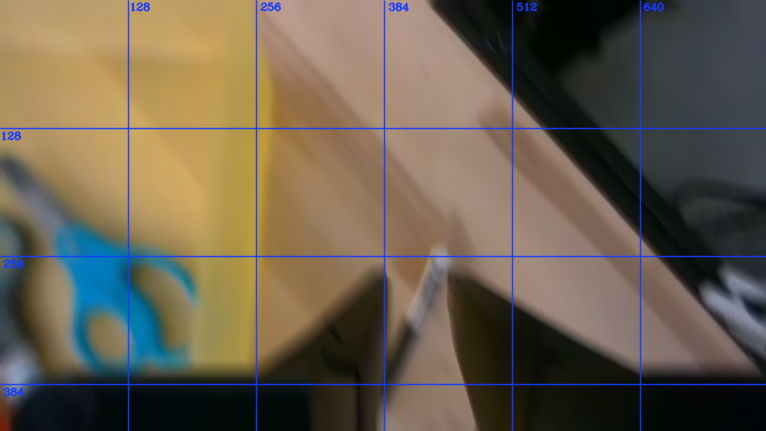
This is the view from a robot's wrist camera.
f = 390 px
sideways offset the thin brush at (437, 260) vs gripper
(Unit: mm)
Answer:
Right: 14 millimetres
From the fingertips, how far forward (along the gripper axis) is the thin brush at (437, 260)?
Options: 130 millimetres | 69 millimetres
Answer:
69 millimetres
